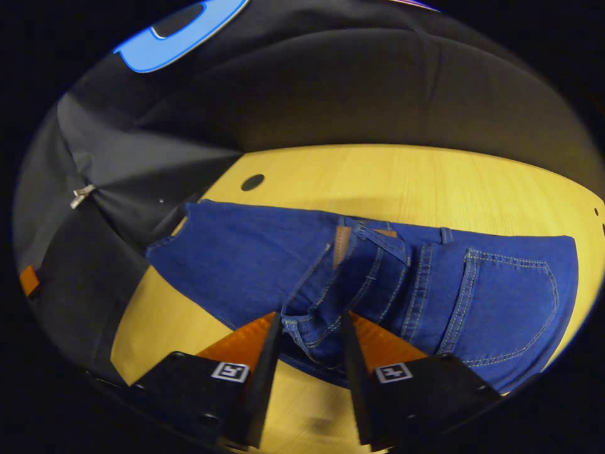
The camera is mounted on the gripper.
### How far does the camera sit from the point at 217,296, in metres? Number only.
0.232

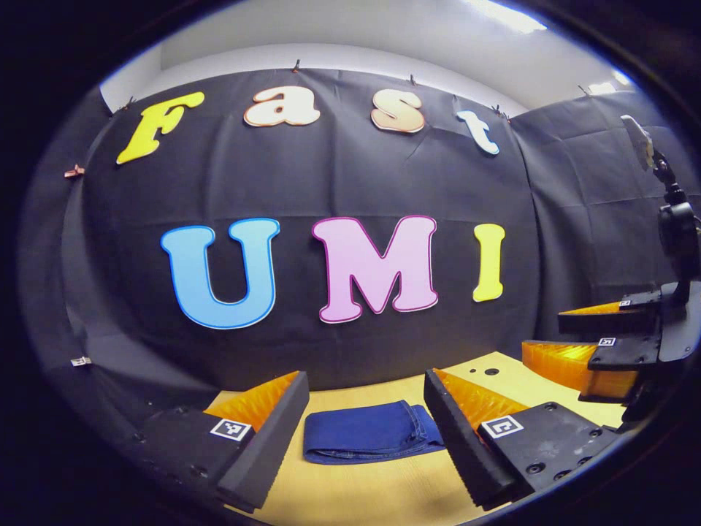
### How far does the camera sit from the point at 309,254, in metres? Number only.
0.451

